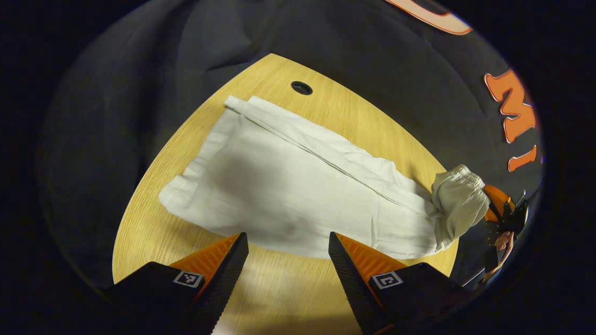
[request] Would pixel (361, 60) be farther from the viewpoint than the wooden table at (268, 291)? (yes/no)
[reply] yes
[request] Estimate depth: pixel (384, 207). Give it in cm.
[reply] 29.1 cm
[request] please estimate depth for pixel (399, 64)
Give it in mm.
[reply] 312 mm
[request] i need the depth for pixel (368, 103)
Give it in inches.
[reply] 18.4 in
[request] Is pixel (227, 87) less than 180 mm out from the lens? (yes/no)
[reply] no
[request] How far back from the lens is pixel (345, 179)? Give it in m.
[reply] 0.275 m
